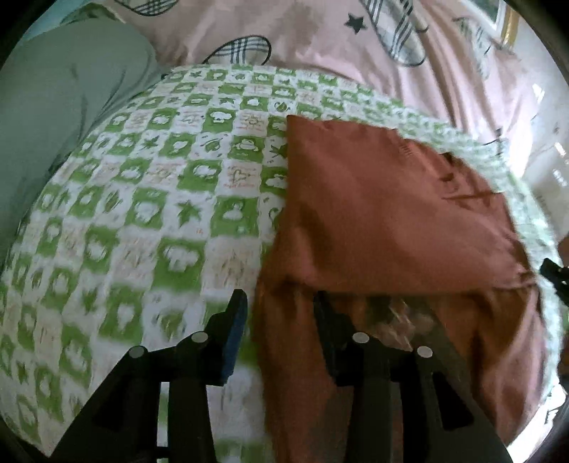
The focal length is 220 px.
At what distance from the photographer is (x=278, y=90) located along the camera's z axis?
0.952ft

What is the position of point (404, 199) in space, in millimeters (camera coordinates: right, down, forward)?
(121, -39, 187)

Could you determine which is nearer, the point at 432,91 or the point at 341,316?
the point at 341,316

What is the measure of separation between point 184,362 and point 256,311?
0.082 meters

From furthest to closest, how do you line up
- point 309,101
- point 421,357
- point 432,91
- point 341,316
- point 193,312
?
point 432,91 → point 309,101 → point 193,312 → point 341,316 → point 421,357

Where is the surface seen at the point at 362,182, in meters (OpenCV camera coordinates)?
(0.076, -0.053, 0.189)

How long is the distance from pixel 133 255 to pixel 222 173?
11.4 cm

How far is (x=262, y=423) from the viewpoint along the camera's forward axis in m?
0.102

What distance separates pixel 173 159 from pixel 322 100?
248 millimetres

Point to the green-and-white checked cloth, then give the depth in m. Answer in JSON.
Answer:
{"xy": [199, 199], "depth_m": 0.185}

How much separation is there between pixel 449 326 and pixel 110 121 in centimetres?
49.6

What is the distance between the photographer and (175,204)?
0.178 metres

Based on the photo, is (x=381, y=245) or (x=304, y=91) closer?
(x=381, y=245)

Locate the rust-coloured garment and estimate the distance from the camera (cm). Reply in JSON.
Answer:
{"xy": [388, 214], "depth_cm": 17.0}

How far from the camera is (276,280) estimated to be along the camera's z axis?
14.7 centimetres

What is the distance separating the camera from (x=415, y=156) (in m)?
0.265

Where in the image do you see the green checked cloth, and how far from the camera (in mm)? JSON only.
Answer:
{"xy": [149, 199], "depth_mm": 175}

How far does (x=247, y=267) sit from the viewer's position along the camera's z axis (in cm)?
16.1

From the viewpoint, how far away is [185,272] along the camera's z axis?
0.149 metres

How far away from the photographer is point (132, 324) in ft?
0.393
